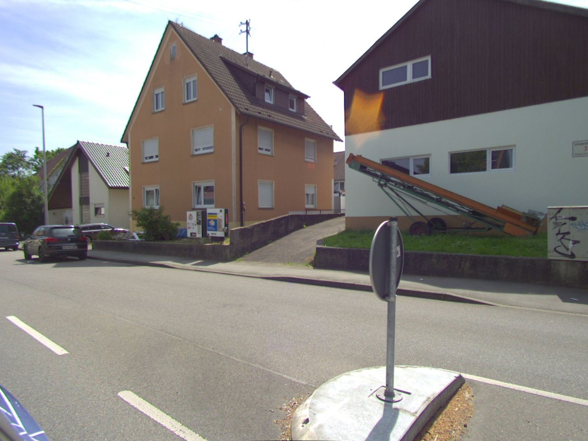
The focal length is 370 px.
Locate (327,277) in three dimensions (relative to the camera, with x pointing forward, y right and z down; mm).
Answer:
(9065, 844, 1363)

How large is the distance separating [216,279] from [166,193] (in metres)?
12.8

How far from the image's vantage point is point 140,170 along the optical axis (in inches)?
911

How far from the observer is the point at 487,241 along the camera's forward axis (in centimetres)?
895

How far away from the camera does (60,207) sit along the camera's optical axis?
3726 centimetres

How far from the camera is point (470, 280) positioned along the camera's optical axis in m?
7.87

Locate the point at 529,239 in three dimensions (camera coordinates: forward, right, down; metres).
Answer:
(9.00, 5.82, 0.45)

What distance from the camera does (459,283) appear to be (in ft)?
25.0

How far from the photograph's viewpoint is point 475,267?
8021mm

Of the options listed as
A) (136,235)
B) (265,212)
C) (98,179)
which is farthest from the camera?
(98,179)

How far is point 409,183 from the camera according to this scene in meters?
11.4

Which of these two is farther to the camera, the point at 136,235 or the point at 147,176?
the point at 147,176

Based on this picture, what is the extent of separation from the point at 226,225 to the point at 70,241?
316 inches

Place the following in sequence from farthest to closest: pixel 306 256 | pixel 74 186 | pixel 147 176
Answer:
pixel 74 186, pixel 147 176, pixel 306 256

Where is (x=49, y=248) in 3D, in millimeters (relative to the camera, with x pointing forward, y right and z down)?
(15915, -10512, 1175)

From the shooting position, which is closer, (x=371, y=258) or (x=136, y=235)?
(x=371, y=258)

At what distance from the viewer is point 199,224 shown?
1426 centimetres

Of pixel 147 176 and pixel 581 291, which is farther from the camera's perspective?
pixel 147 176

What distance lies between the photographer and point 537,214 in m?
9.75

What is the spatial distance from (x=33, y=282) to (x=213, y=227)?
5647 millimetres

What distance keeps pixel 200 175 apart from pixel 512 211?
14.8 m

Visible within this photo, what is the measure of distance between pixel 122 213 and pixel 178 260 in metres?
18.1

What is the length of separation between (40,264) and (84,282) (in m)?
7.88
